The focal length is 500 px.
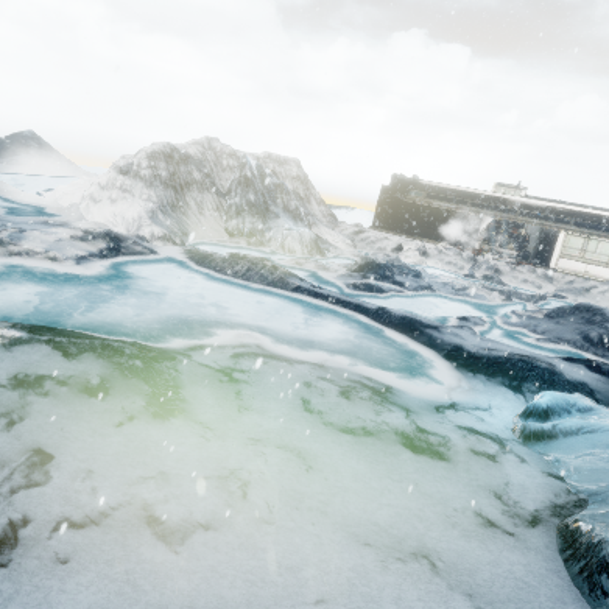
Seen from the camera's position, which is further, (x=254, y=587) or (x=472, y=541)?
(x=472, y=541)

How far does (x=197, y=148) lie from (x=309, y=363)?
86.2 feet

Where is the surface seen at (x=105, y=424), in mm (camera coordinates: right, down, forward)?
(-3528, 2102, 8595)

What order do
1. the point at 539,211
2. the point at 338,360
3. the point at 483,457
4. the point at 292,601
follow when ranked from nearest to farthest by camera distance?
the point at 292,601
the point at 483,457
the point at 338,360
the point at 539,211

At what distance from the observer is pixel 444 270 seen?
115 feet

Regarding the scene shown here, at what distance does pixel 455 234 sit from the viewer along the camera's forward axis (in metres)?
40.4

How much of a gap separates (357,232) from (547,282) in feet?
44.5

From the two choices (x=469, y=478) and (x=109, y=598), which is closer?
(x=109, y=598)

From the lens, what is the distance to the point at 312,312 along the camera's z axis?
19.9 metres

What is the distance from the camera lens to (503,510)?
8.96m

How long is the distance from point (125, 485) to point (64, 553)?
1.36 metres

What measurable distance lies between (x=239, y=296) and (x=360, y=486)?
12.4 m

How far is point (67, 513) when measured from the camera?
6558 millimetres

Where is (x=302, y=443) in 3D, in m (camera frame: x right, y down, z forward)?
(-0.07, 2.67, 9.77)

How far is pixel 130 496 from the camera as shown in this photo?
23.4 ft

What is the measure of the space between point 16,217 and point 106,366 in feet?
66.4

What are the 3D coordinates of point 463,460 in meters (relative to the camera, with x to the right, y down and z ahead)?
(3.06, 3.03, 10.15)

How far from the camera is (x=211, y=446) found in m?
8.88

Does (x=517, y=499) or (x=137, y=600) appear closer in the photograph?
(x=137, y=600)

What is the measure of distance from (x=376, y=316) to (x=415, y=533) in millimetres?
12116

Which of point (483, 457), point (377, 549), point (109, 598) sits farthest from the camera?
point (483, 457)

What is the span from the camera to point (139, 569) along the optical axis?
616 centimetres

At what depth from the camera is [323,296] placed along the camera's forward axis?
21173mm
